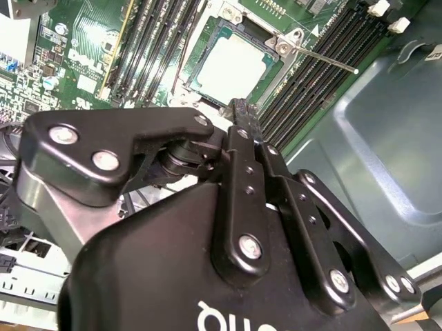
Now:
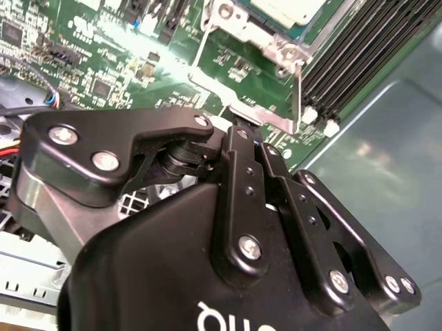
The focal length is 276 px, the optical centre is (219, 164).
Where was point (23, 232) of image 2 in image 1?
[36, 248]
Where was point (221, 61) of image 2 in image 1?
hidden
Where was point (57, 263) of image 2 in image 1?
[64, 273]
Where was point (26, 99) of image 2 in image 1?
hidden
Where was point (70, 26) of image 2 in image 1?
[73, 103]
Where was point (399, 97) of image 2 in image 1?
[312, 152]
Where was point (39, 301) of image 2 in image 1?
[48, 302]
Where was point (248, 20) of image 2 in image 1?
[200, 100]
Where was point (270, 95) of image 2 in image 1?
hidden
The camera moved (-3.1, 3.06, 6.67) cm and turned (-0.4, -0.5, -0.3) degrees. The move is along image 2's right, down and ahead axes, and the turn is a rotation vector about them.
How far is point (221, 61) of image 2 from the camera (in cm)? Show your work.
Match in image 1: hidden, so can't triangulate
Depth by eye ~ 18.1 cm
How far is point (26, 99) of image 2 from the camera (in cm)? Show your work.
Match in image 1: hidden, so can't triangulate
Depth by eye ~ 21.3 cm
